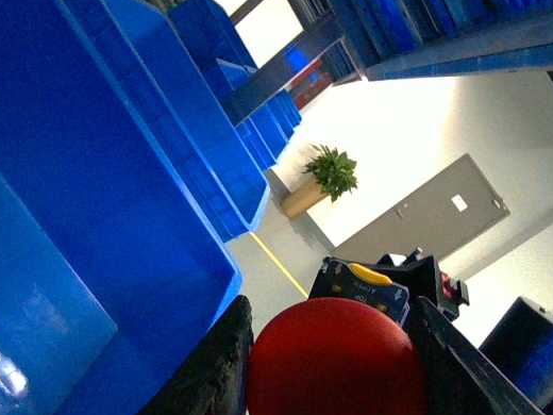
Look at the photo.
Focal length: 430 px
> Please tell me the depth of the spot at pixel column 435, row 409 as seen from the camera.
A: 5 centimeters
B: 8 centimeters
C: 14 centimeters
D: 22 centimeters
B
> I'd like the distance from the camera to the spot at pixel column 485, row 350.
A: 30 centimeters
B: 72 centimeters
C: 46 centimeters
A
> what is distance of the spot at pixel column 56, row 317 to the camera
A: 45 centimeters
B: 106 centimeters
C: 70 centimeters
A
